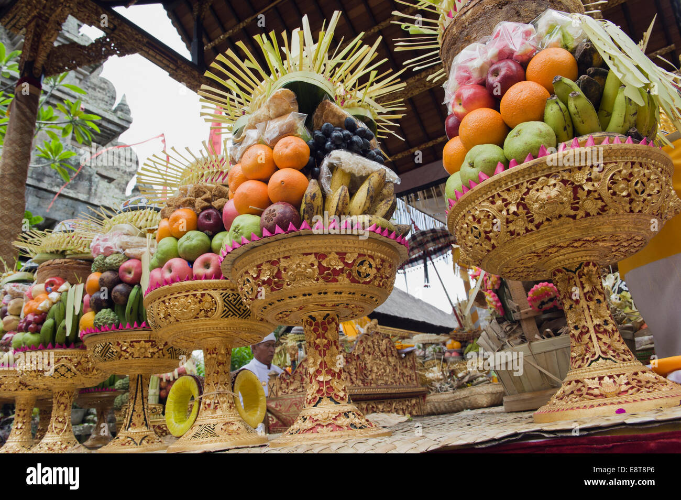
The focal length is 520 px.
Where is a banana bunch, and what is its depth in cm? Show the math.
Location: (356, 202)
Edges: (303, 197), (395, 205)
Size in pixels = sqrt((395 - 303)^2 + (205 - 197)^2) = 92 px
Real size: about 18.7 cm
Depth = focal length * real size / size in pixels = 520 * 18.7 / 92 = 105.7 cm
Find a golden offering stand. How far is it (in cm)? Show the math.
Location: (319, 308)
Edges: (309, 232), (331, 438)
Size in pixels = sqrt((331 - 309)^2 + (438 - 232)^2) = 207 px
Real size: about 40.5 cm
Depth = focal length * real size / size in pixels = 520 * 40.5 / 207 = 101.7 cm
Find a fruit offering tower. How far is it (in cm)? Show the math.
Location: (311, 203)
Edges: (304, 19), (328, 438)
Size in pixels = sqrt((328 - 304)^2 + (438 - 19)^2) = 420 px
Real size: about 86.0 cm
Depth = focal length * real size / size in pixels = 520 * 86.0 / 420 = 106.5 cm
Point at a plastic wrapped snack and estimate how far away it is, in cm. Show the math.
Location: (351, 168)
Edges: (320, 168), (396, 174)
Size in pixels = sqrt((396 - 320)^2 + (174 - 168)^2) = 76 px
Real size: about 15.7 cm
Depth = focal length * real size / size in pixels = 520 * 15.7 / 76 = 107.4 cm
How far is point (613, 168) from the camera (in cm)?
80.4
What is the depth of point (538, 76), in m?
0.91
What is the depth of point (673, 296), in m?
1.04
